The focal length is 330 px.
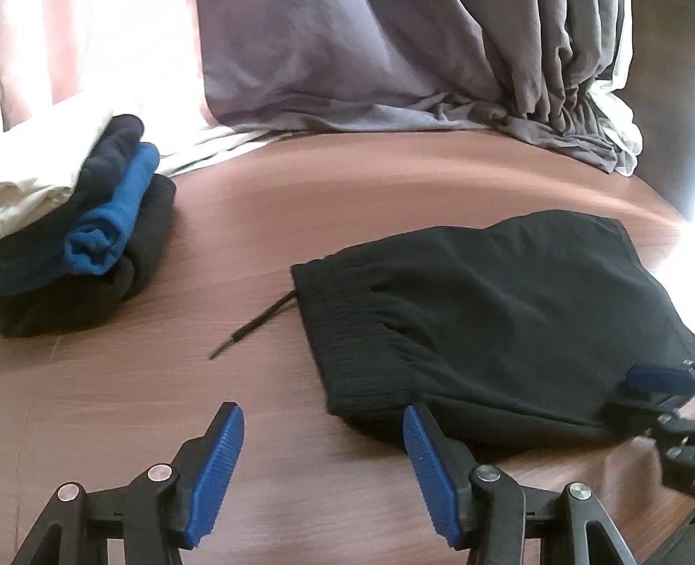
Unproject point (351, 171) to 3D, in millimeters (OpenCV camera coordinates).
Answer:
(6, -131, 381)

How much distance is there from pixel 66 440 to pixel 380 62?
57.1 cm

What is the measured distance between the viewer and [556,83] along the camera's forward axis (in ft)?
1.372

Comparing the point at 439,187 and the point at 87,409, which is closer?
the point at 87,409

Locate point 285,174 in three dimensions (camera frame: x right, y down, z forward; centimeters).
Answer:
(-7.2, -13.2, 38.8)

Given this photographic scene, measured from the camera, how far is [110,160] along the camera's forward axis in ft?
0.668

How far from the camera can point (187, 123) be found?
43.1 cm

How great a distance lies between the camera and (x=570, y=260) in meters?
0.231

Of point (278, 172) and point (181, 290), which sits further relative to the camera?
point (278, 172)

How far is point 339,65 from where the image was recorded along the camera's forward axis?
41.6 centimetres

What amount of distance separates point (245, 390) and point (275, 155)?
367mm

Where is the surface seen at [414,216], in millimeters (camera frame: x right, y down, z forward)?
(62, -61, 300)

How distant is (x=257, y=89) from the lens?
42.2cm

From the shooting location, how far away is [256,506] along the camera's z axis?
0.123m

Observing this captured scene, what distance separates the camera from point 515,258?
0.757 ft

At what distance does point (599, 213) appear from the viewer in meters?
0.324

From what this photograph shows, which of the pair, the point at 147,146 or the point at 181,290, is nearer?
the point at 181,290

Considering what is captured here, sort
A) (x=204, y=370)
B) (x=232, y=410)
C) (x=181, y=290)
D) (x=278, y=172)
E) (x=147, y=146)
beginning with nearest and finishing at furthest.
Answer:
(x=232, y=410) → (x=204, y=370) → (x=181, y=290) → (x=147, y=146) → (x=278, y=172)

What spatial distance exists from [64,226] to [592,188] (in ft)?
1.975

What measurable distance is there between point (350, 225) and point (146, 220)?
181 mm

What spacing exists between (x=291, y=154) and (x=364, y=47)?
198 mm

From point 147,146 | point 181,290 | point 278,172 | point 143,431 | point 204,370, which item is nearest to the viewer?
point 143,431

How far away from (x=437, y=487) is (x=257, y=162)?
44.4cm
